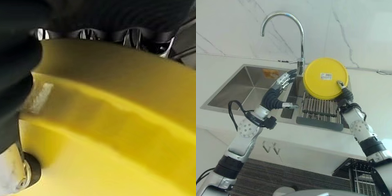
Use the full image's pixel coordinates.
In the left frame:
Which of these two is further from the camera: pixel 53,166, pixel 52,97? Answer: pixel 53,166
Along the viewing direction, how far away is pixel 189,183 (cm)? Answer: 6.6
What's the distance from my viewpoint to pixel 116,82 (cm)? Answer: 8.2
